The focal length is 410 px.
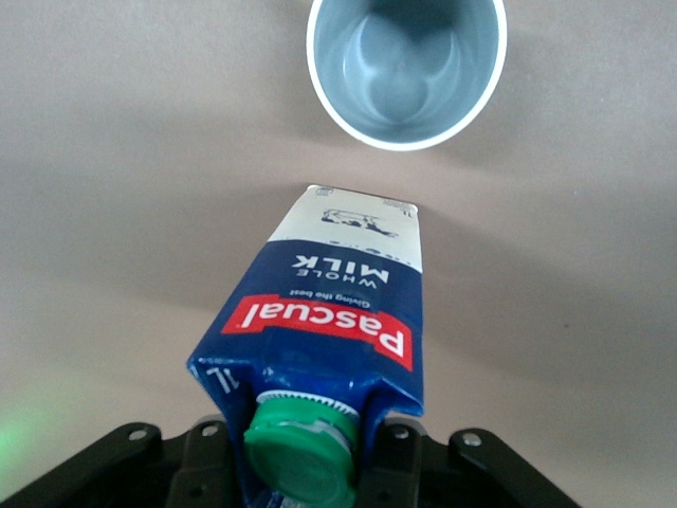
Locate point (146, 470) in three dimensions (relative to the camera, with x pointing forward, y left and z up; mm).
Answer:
(107, 52, -56)

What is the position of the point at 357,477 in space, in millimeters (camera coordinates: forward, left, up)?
(108, -4, -58)

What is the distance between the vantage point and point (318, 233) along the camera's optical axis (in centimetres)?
17.0

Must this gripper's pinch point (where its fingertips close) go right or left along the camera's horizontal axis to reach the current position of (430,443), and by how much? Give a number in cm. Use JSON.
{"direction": "right", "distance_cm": 3.5}

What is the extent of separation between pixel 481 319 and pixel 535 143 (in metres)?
0.129

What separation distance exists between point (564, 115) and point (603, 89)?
0.025 m

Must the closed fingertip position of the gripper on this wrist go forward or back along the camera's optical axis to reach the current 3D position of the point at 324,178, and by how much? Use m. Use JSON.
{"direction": "forward", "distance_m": 0.121}

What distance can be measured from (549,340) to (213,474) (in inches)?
11.18

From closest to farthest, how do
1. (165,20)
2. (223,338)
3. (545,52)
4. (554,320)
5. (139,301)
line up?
(223,338), (545,52), (165,20), (554,320), (139,301)

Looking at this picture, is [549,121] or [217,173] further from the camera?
[217,173]

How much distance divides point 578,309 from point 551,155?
0.115 metres

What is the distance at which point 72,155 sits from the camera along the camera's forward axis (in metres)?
0.304

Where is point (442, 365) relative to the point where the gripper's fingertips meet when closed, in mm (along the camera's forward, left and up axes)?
(162, -91, -23)

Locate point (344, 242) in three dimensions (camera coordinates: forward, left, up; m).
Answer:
(0.163, -0.001, 0.006)

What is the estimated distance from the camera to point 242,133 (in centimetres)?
28.2

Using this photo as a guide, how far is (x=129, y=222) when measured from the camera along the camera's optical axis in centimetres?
31.8

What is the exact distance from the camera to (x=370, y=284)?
140mm

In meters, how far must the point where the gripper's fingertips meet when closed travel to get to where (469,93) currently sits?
0.165

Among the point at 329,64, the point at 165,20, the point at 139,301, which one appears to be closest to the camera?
the point at 329,64

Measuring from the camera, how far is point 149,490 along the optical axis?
0.347 feet

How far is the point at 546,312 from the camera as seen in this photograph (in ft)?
0.980

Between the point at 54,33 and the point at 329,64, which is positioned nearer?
the point at 329,64

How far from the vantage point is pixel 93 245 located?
1.080 ft

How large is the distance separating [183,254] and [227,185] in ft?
0.228

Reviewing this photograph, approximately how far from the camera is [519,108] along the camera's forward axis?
254 millimetres

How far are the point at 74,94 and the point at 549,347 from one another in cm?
39.2

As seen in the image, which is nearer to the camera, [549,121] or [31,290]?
[549,121]
